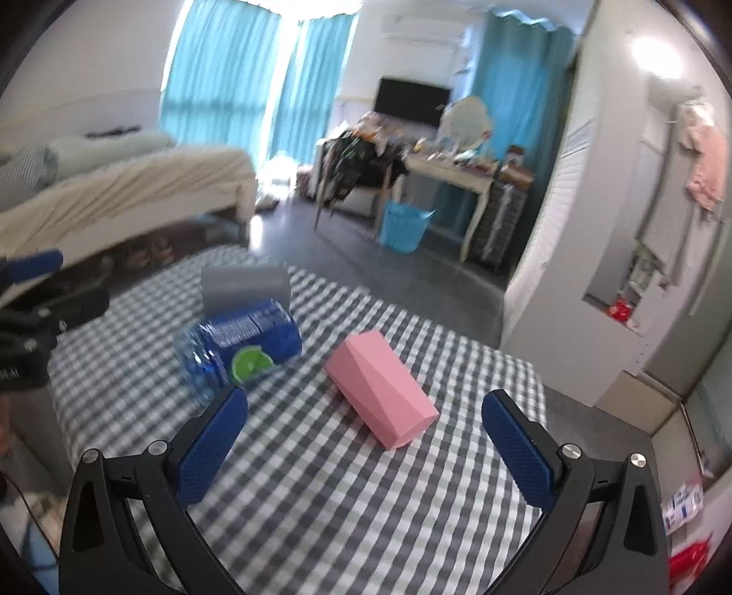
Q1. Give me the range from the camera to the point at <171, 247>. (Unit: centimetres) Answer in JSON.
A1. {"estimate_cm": 141.6}

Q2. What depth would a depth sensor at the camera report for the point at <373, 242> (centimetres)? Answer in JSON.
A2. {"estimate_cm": 208.1}

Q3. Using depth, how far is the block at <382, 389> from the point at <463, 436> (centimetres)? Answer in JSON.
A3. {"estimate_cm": 10.7}

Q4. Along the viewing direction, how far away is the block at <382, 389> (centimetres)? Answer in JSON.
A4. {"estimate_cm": 22.2}

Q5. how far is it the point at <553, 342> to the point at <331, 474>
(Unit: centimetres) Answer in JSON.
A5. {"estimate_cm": 114.6}

